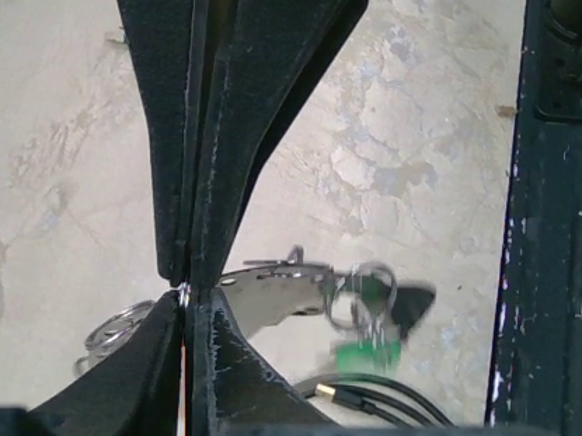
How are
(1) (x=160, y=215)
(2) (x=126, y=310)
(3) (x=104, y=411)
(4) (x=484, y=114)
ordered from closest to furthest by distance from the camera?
(3) (x=104, y=411) < (1) (x=160, y=215) < (2) (x=126, y=310) < (4) (x=484, y=114)

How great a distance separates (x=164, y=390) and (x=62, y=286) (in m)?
0.408

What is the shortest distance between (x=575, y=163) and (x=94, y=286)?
373 millimetres

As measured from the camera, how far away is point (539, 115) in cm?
47.6

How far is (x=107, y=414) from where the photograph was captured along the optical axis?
0.250 feet

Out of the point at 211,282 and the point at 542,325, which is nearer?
the point at 211,282

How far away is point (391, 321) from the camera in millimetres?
430

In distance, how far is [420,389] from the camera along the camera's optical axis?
1.343 feet

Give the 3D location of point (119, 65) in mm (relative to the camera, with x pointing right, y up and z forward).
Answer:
(-164, 146, 559)

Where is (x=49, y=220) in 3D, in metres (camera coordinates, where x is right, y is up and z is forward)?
(-0.206, -0.002, 0.495)

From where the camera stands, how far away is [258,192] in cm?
48.4

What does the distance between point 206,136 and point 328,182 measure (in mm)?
380

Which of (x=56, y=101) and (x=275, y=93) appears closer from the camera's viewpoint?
(x=275, y=93)

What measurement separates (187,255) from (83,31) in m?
0.538

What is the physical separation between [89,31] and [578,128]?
1.467ft

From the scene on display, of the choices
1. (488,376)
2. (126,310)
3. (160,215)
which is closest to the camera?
(160,215)

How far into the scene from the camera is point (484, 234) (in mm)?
449

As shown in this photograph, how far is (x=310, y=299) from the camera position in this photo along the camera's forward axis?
1.447 ft

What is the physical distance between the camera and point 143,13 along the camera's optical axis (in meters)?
0.088

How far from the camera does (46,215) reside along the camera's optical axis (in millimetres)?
498

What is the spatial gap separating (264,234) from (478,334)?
167 millimetres

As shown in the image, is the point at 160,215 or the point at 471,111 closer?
the point at 160,215

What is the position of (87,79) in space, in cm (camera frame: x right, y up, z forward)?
(-19.5, 13.3, 55.5)
